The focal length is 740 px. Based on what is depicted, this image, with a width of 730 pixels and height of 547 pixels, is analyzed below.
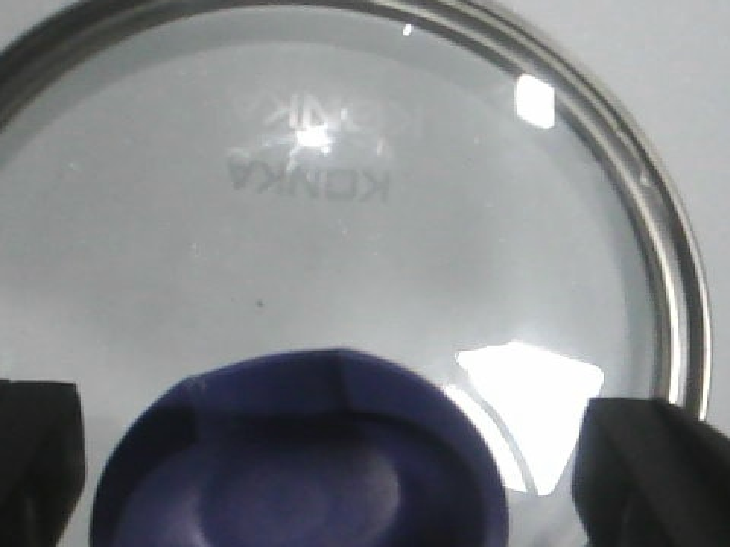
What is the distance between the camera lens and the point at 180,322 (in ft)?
0.524

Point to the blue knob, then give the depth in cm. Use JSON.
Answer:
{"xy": [300, 523], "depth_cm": 11.7}

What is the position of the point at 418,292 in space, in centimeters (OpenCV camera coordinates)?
(1.2, 0.4, 16.3)

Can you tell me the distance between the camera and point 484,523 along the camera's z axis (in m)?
0.115

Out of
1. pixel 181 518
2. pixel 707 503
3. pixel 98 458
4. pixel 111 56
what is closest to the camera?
pixel 707 503

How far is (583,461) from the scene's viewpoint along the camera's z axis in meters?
0.103

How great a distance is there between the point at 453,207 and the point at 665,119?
0.155 feet

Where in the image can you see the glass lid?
(285,213)

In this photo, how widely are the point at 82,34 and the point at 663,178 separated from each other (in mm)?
117

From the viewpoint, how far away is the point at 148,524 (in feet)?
0.355

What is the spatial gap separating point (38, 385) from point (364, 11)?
0.093m

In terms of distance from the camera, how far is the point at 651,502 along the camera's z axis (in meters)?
0.085

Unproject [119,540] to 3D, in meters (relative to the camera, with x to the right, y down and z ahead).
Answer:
(-0.035, 0.038, 0.106)

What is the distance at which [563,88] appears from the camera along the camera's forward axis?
6.00 inches

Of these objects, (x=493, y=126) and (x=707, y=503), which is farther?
(x=493, y=126)

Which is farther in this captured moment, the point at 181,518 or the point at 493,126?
the point at 493,126

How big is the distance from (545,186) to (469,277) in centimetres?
2.5

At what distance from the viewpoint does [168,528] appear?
11.0 centimetres

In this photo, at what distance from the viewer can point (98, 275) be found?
0.156 metres
